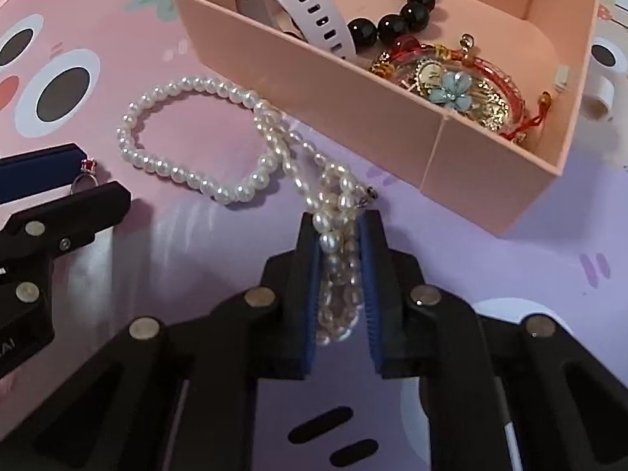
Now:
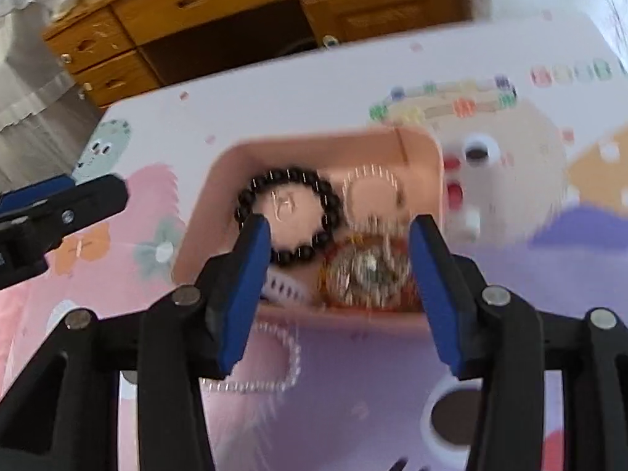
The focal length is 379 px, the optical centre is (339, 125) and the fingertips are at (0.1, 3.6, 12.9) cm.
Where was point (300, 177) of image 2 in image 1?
out of view
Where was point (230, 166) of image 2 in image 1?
out of view
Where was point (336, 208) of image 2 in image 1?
[426, 7]
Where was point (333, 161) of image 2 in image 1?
out of view
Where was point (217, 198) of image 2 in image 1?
out of view
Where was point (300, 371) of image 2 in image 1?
[270, 182]
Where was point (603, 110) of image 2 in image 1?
out of view
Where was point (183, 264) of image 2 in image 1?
out of view
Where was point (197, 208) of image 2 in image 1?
out of view
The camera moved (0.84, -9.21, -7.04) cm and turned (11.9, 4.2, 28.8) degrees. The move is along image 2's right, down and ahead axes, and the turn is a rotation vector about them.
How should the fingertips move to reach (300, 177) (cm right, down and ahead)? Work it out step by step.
Same point in image 1: out of view, so can't triangulate
Estimated depth: about 29.6 cm
Right of the camera = (x - centre x) * depth / focal length = (300 - 339) * 29.6 / 379 = -3.0 cm
Down from the camera = (y - centre y) * depth / focal length = (177 - 125) * 29.6 / 379 = 4.1 cm
From the fingertips = (right, down, depth) - fingertips = (-3.0, 4.1, 29.6) - (0.1, 3.6, 12.9) = (-3.1, 0.5, 16.7) cm
Would closing now pinch that exact spot? no
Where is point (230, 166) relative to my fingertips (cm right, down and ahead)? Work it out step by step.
Same point in image 1: out of view, so can't triangulate
Estimated depth: about 29.6 cm
Right of the camera: about -8.8 cm
Down from the camera: about 3.3 cm
From the fingertips = (right, down, depth) - fingertips = (-8.8, 3.3, 29.6) - (0.1, 3.6, 12.9) = (-8.9, -0.3, 16.7) cm
Would closing now pinch that exact spot? no
